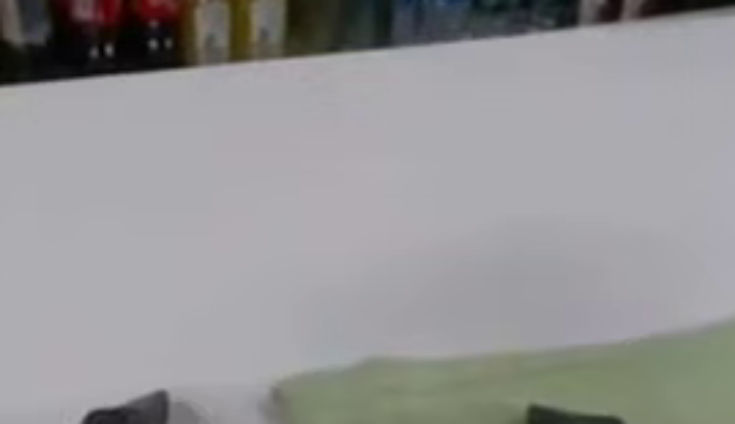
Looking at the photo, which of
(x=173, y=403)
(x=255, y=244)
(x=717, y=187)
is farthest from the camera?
(x=717, y=187)

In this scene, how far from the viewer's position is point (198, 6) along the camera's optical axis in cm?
107.9

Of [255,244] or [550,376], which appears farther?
[255,244]

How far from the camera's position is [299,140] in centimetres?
33.4

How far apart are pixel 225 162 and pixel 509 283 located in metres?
0.108

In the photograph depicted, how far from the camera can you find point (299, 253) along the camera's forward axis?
0.940 ft

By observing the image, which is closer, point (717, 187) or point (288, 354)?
point (288, 354)

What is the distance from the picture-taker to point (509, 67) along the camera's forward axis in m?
0.393

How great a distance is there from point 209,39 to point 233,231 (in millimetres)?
856

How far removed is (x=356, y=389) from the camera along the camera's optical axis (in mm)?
243

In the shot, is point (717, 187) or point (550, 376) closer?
point (550, 376)

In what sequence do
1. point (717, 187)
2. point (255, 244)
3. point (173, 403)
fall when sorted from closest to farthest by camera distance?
1. point (173, 403)
2. point (255, 244)
3. point (717, 187)

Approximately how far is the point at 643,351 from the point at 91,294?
162 mm

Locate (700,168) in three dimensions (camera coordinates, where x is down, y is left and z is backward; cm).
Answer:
(-1.6, -12.3, -34.4)

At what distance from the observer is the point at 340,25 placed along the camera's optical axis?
1.096 metres

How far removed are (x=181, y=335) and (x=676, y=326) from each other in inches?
5.77

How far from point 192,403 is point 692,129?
0.763 feet

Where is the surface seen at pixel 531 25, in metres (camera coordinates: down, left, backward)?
(-0.261, -0.228, -1.287)

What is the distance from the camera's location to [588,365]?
0.852ft

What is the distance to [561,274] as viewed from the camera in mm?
290

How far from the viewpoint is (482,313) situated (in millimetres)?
272

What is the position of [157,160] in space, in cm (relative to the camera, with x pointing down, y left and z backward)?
(-1.8, 7.5, -31.7)

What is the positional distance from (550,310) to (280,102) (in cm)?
13.9
